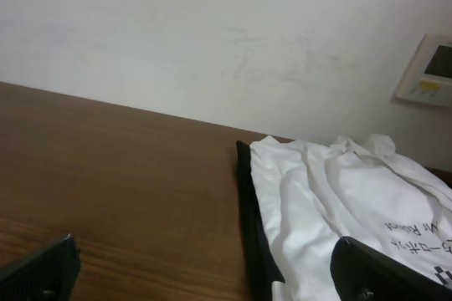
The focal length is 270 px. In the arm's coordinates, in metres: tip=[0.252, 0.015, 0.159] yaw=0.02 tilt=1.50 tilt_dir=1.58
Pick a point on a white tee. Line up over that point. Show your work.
White tee: at (341, 201)
Spot straight below the gripper: below the image
Gap right in the image ≈ 0.217 m
Gap up in the image ≈ 0.234 m
Image right, in the arm's axes = (cos(yaw), sin(yaw)) = (cos(0.02), sin(0.02)) = (1.000, 0.020)
Image up, in the arm's axes = (-sin(yaw), cos(yaw)) = (-0.020, 1.000)
Move = gap right × image right + gap up × image up = 0.217 × (1.000, 0.020) + 0.234 × (-0.020, 1.000) = (0.212, 0.238) m
New position = tip + move = (0.252, 0.015) + (0.212, 0.238) = (0.464, 0.253) m
Length of the move = √(0.212² + 0.238²) = 0.319 m
Lined up before moving (within 0.02 m)? 0.319 ≥ 0.02, so no
